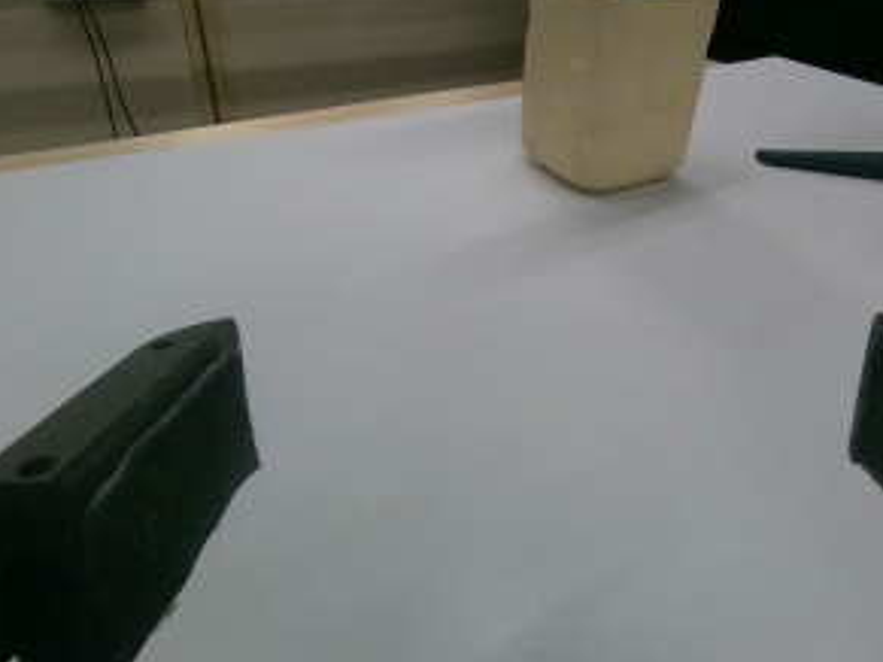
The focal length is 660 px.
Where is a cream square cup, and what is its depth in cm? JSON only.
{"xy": [617, 40], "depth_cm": 32.2}
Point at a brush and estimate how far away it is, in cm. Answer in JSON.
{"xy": [872, 165], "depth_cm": 41.1}
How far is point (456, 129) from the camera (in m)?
0.454
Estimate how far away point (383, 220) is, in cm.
34.0
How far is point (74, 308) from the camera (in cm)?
26.4
